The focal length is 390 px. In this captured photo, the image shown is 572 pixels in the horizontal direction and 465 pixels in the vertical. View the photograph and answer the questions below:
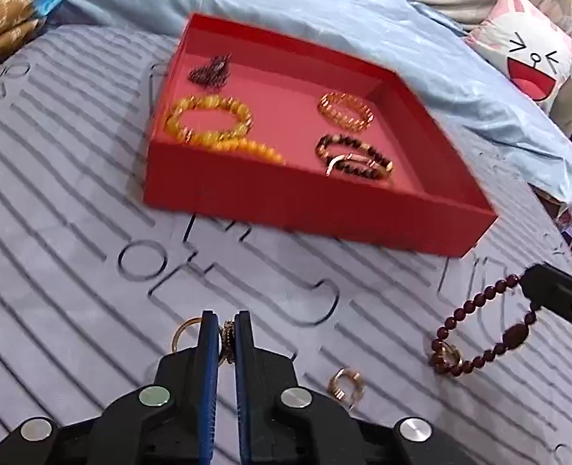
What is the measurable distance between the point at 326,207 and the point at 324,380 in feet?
0.320

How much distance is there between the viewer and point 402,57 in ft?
1.788

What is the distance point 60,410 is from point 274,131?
0.257 meters

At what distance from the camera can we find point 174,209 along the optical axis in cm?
21.5

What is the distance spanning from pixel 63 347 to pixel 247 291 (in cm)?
9.7

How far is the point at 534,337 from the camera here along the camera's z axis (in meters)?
0.262

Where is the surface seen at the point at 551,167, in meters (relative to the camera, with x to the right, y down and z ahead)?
(0.569, -0.129, 0.663)

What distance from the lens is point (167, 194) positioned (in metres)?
0.204

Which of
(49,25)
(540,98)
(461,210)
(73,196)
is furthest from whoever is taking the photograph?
(540,98)

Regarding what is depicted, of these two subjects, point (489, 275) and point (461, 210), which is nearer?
point (461, 210)

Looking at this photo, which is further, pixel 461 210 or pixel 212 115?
pixel 212 115

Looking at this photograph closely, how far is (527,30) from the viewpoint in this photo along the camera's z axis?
0.954 metres

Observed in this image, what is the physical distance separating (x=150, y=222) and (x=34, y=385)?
11.1 centimetres

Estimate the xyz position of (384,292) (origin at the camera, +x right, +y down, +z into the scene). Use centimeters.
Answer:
(6.3, 3.7, 23.5)

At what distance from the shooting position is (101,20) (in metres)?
0.416

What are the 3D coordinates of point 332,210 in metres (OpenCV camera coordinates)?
(0.028, -0.013, 0.227)

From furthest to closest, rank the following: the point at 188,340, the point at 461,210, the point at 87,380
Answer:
the point at 461,210 > the point at 188,340 > the point at 87,380

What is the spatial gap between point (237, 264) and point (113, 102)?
0.172m

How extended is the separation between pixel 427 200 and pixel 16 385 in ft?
0.787

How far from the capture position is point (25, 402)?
0.119 m

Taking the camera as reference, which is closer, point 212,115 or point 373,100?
point 212,115

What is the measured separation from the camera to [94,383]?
0.454ft

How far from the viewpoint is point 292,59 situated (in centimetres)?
38.5
